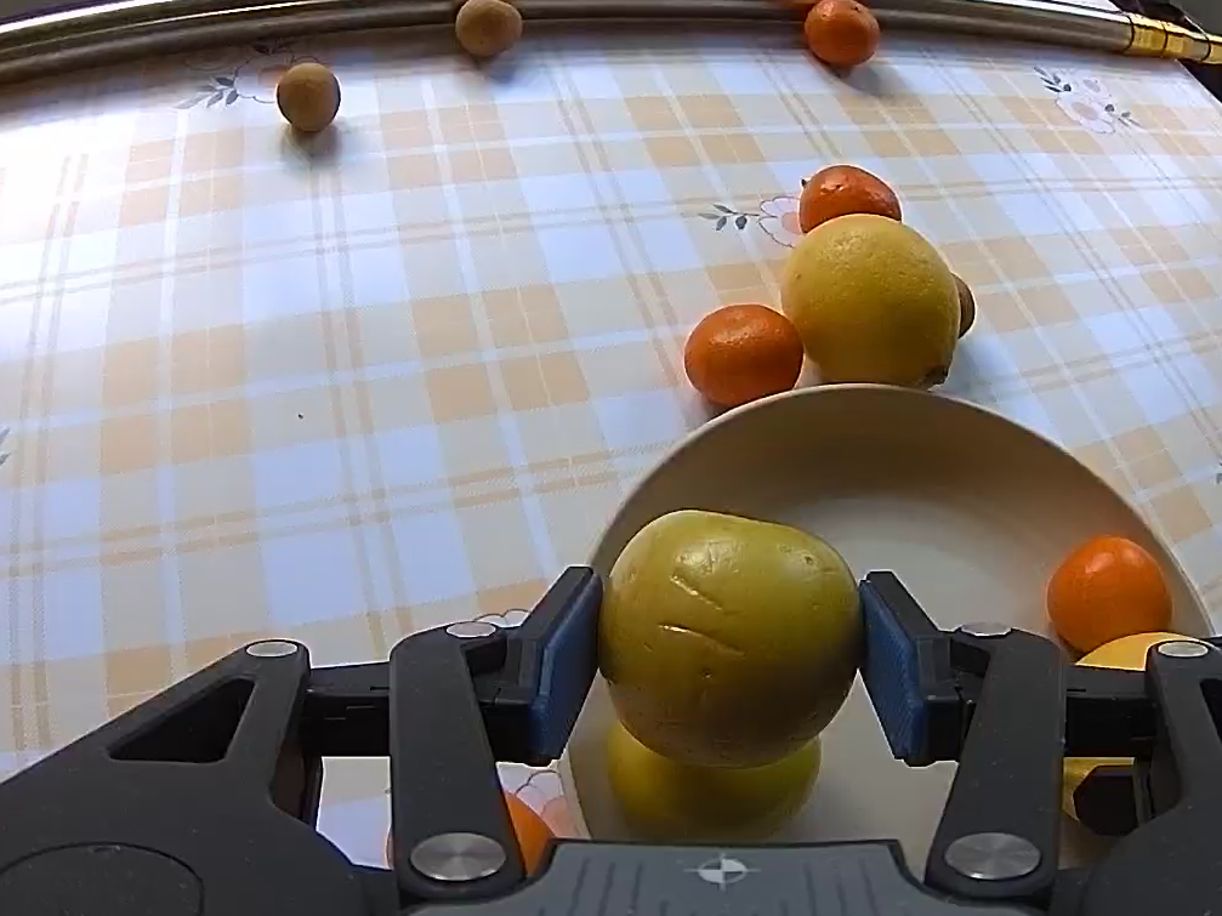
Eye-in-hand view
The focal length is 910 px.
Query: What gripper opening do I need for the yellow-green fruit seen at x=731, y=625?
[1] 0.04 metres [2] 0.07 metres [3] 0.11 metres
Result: [1] 0.04 metres
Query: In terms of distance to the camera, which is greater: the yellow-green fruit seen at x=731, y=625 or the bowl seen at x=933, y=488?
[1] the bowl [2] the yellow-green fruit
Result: [1] the bowl
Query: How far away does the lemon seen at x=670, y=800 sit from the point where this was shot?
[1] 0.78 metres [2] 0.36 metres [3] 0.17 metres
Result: [3] 0.17 metres
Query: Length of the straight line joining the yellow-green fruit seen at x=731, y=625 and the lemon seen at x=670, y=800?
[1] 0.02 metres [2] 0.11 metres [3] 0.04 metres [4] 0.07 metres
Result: [4] 0.07 metres
